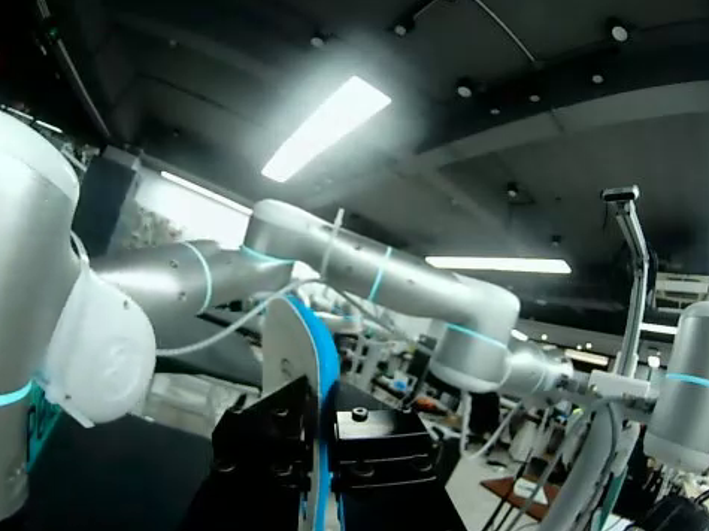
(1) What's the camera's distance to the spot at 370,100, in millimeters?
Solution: 1822 mm.
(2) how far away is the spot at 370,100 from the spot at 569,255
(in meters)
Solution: 3.417 m.
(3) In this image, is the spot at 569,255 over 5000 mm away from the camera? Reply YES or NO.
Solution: NO.
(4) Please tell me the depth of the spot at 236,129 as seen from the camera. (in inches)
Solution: 134.9 in.
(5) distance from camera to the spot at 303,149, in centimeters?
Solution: 258.8 cm.
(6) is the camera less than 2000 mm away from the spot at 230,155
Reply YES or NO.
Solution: NO.
